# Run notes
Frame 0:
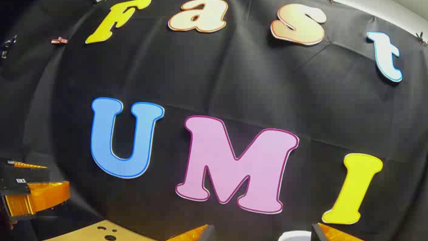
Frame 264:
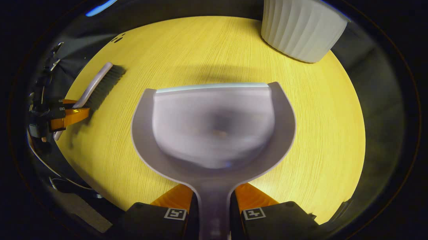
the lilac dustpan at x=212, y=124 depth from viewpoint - 6.7 in
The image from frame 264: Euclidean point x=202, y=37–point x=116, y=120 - 11.5 in
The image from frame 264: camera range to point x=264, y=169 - 4.6 in
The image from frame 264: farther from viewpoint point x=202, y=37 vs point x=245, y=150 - point x=202, y=37
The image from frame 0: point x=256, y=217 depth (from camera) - 21.5 in
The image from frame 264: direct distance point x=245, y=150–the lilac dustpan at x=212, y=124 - 2.4 in
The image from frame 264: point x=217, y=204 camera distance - 3.5 in
